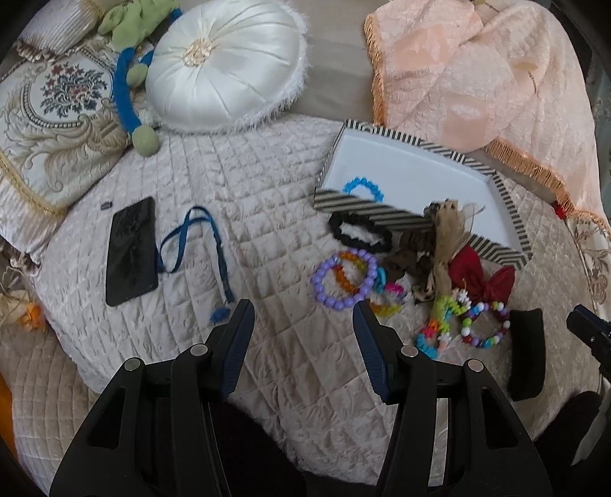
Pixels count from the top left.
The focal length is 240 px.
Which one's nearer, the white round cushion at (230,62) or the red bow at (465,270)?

The red bow is nearer the lens.

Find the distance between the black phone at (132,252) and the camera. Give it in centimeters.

23.4 centimeters.

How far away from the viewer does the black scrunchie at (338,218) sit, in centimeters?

I'd say 27.0 centimeters.

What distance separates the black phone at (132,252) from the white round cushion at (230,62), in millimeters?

My estimate is 379 millimeters.

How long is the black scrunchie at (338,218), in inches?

around 3.0 inches

